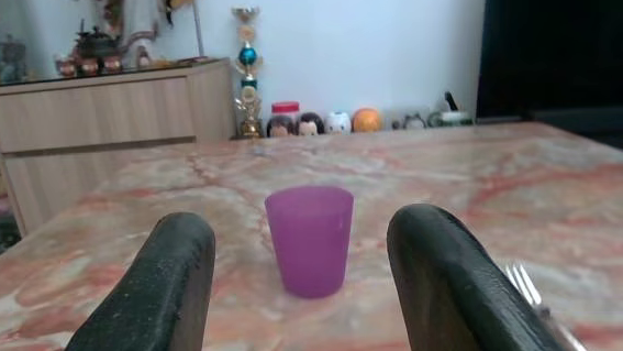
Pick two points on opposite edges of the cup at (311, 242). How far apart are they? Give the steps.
Actual size ≈ 6.1 cm
Endpoints: (274, 242), (348, 242)
Size in pixels = 348 - 274 = 74 px
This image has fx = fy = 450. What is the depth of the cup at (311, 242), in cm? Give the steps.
Distance = focal length × actual size / size in pixels = 450 × 6.1 / 74 = 37.1 cm
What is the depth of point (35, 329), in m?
0.375
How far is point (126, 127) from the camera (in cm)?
115.5
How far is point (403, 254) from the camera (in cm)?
10.1
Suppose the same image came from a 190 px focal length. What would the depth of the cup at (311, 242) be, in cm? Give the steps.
Distance = focal length × actual size / size in pixels = 190 × 6.1 / 74 = 15.7 cm
